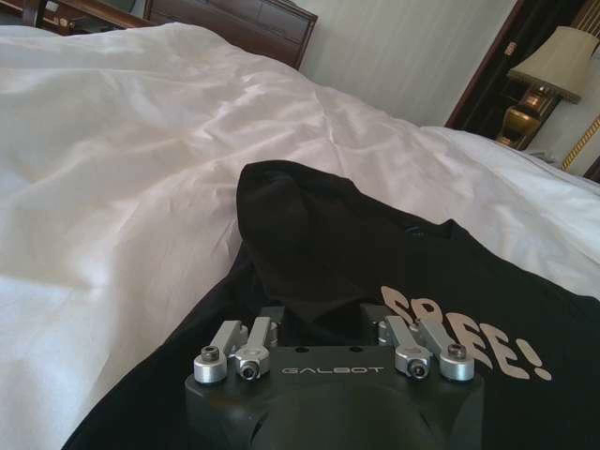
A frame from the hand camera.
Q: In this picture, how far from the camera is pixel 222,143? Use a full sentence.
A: The z-distance from the camera to pixel 222,143 is 492 millimeters.
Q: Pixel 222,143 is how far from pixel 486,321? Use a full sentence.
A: Measured in 3D, the distance from pixel 486,321 to pixel 222,143 is 375 millimeters.
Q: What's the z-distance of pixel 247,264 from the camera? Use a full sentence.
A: By my estimate, pixel 247,264 is 251 millimeters from the camera.
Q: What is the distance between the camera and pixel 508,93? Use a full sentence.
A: In camera coordinates, pixel 508,93 has a depth of 3227 millimeters.
